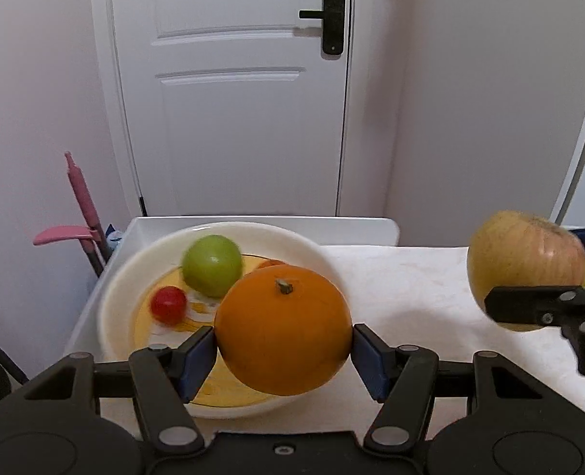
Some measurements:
Is the spot at pixel [240, 385] more in the foreground than the spot at pixel [285, 249]?
1. Yes 2. No
Answer: 1.
How far off is the spot at pixel [281, 368] from whoever took this picture?
1. 0.128 metres 2. 0.065 metres
Answer: 1.
What is the direct line distance between the spot at pixel [281, 368] and the spot at pixel [319, 207]?
1. 2.456 metres 2. 4.747 metres 3. 1.271 metres
Answer: 3.
